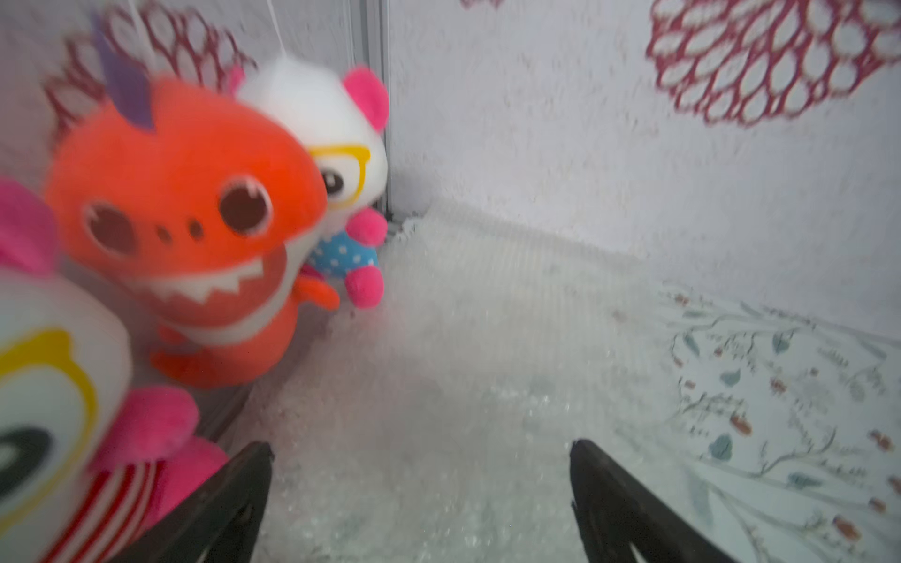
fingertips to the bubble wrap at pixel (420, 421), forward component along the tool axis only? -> about 11.2 cm
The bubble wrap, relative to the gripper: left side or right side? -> left
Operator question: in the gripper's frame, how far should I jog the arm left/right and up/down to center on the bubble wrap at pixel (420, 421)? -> 1.1 cm to the left / 11.9 cm down
